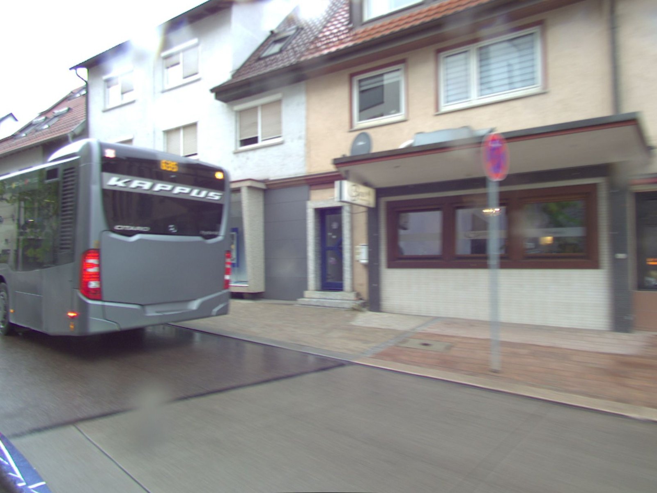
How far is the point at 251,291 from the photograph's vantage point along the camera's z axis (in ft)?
36.7

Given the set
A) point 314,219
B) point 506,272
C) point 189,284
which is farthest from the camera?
point 314,219

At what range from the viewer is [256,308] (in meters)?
9.98

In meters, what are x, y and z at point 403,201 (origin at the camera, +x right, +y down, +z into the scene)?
(1.61, -0.94, 8.86)

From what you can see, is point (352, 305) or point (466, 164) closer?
point (466, 164)

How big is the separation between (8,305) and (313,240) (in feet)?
20.9

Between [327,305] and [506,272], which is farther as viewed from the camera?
[327,305]

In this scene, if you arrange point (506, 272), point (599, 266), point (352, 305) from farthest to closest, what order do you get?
point (352, 305)
point (506, 272)
point (599, 266)

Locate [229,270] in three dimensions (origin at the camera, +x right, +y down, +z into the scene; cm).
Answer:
(-178, 43, 738)

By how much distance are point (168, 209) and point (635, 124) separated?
6.87 meters

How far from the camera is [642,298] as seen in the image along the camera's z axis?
686 cm

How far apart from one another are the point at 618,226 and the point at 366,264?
16.6 feet

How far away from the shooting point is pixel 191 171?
6703 mm

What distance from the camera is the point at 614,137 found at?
6.14 m

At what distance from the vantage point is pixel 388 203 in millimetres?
9066

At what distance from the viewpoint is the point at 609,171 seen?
6885mm

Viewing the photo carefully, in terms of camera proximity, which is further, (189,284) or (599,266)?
(599,266)

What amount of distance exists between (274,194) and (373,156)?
165 inches

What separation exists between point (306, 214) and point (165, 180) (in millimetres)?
4795

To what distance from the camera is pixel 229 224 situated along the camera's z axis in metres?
7.39

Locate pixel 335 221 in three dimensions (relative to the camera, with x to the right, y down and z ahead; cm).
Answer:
(18, -63, 1073)

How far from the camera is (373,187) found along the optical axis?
29.8ft

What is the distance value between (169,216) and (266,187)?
5.33 m
